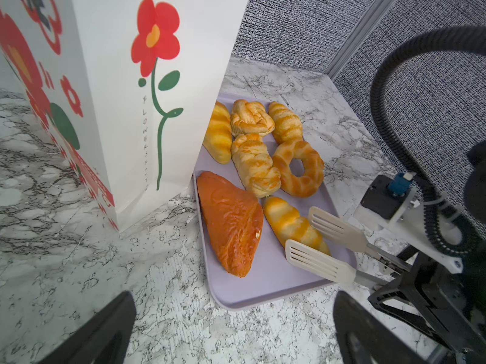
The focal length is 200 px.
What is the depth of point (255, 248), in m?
0.283
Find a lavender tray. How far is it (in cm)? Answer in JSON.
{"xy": [266, 277], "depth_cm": 29.1}
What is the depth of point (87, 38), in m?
0.085
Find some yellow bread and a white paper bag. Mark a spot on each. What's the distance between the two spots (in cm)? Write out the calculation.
Yellow bread: at (288, 220), depth ≈ 31.0 cm
White paper bag: at (127, 94), depth ≈ 12.1 cm
Gap in the image plane ≈ 17.8 cm
Depth gap = 31.0 − 12.1 = 18.9 cm
Distance = √(gap in the image plane² + depth gap²) = √(17.8² + 18.9²) = 26.0 cm
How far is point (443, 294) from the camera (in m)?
0.168
